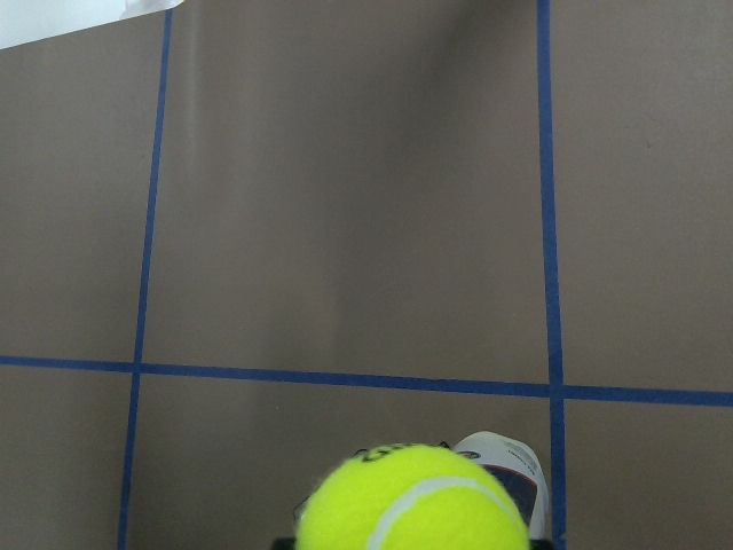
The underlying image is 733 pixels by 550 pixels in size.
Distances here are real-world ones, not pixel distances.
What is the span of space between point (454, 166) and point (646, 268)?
169 mm

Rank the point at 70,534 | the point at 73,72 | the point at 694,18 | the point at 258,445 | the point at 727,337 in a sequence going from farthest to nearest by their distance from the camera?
1. the point at 73,72
2. the point at 70,534
3. the point at 258,445
4. the point at 694,18
5. the point at 727,337

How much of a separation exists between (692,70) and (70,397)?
0.652m

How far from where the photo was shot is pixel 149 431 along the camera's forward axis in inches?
20.54

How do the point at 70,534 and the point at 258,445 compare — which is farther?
the point at 70,534

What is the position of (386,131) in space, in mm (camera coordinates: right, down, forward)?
(18, -128, 476)

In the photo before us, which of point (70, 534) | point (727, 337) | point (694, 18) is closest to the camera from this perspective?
point (727, 337)

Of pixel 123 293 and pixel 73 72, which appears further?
pixel 73 72

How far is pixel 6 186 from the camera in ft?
2.116

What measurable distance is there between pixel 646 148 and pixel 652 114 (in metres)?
0.027

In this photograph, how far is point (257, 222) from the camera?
0.512 metres

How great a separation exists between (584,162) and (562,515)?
266 mm

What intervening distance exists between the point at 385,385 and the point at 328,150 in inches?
8.72

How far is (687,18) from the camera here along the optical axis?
40.1 cm

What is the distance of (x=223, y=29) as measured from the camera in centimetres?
55.9

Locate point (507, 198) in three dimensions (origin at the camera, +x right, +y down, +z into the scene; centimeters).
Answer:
(11.5, -6.0, 43.1)

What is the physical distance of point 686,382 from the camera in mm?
369

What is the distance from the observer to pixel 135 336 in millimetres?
544

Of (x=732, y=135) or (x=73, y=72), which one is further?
(x=73, y=72)

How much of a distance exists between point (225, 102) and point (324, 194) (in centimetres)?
15.8

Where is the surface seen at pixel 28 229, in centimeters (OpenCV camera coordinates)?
(-39.9, -5.1, 62.1)

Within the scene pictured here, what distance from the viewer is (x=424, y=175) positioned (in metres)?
0.458

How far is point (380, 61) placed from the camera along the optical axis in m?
0.489
